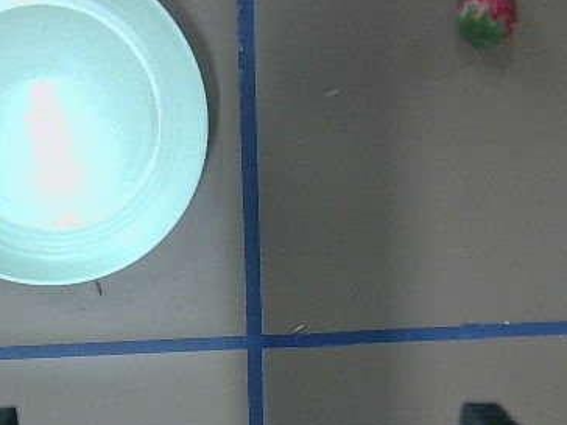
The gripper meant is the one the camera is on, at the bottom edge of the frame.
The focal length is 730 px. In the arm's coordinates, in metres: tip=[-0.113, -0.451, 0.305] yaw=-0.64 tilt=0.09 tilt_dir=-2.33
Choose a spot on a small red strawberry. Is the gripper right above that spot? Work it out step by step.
Small red strawberry: at (486, 13)
Where the gripper would land: (219, 164)
Gap right in the image ≈ 0.144 m
Gap up in the image ≈ 0.086 m
Image right, in the arm's axes = (cos(yaw), sin(yaw)) = (cos(-0.64), sin(-0.64)) = (0.802, -0.597)
Image up, in the arm's axes = (-sin(yaw), cos(yaw)) = (0.597, 0.802)
Move = gap right × image right + gap up × image up = 0.144 × (0.802, -0.597) + 0.086 × (0.597, 0.802) = (0.167, -0.017) m
Goal = tip + move = (-0.113, -0.451) + (0.167, -0.017) = (0.054, -0.468) m
Length of the move = √(0.167² + (-0.017)²) = 0.168 m
Lined up (within 0.02 m)? 0.168 ≥ 0.02, so no
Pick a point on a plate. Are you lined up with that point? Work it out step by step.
Plate: at (39, 105)
Where the gripper would land: (219, 164)
Gap right in the image ≈ -0.108 m
Gap up in the image ≈ 0.038 m
Image right, in the arm's axes = (cos(yaw), sin(yaw)) = (cos(-0.64), sin(-0.64)) = (0.802, -0.597)
Image up, in the arm's axes = (-sin(yaw), cos(yaw)) = (0.597, 0.802)
Move = gap right × image right + gap up × image up = -0.108 × (0.802, -0.597) + 0.038 × (0.597, 0.802) = (-0.064, 0.095) m
Goal = tip + move = (-0.113, -0.451) + (-0.064, 0.095) = (-0.177, -0.356) m
Length of the move = √((-0.064)² + 0.095²) = 0.115 m
Lined up (within 0.02 m)? 0.115 ≥ 0.02, so no
